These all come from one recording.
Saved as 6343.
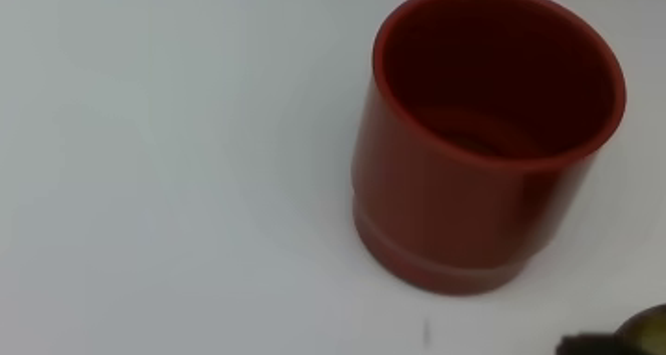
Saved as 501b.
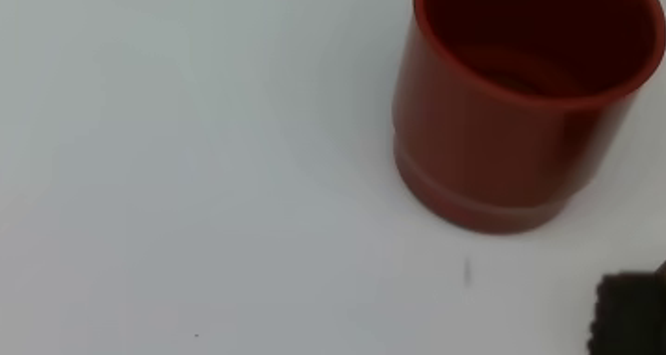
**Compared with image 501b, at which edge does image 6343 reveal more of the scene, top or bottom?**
top

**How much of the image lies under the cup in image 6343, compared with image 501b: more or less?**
less

